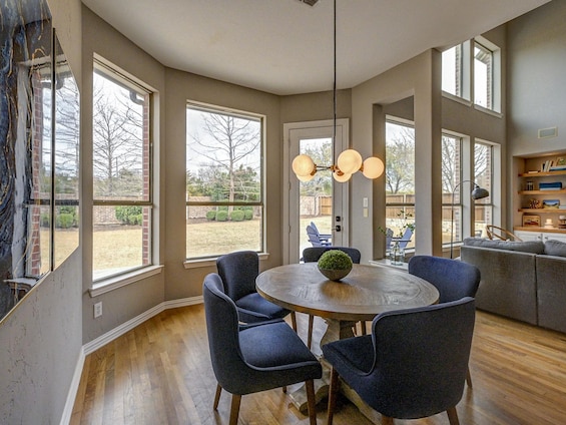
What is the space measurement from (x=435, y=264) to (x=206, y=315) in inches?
68.4

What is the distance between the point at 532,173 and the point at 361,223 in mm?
4644

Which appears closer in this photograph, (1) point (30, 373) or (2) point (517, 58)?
(1) point (30, 373)

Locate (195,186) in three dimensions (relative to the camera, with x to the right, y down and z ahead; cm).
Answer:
(-109, -32, 367)

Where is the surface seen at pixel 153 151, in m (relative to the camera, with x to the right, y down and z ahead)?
(-1.46, -0.68, 3.29)

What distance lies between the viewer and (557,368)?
90.0 inches

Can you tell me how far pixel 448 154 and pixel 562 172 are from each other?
2575 millimetres

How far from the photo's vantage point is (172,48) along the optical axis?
3011mm

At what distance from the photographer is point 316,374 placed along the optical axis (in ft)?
4.91

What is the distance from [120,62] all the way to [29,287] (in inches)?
98.7

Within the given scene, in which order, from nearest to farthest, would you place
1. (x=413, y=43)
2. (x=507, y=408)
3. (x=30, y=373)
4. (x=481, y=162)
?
(x=30, y=373) < (x=507, y=408) < (x=413, y=43) < (x=481, y=162)

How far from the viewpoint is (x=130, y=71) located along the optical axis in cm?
286

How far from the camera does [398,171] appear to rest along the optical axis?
4400 mm

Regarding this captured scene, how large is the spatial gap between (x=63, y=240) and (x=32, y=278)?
24.0 inches

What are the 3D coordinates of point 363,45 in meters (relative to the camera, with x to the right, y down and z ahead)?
(0.82, -1.72, 3.09)

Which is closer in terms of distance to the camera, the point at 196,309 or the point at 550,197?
the point at 196,309

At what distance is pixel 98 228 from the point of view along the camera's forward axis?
264 centimetres

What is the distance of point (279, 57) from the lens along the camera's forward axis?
128 inches

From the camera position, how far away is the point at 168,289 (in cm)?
347

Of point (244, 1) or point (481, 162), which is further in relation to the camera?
point (481, 162)

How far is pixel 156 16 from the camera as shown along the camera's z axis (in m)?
2.49

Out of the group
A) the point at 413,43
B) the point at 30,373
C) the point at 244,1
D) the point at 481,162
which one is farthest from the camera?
the point at 481,162

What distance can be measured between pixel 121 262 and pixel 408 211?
12.7 ft
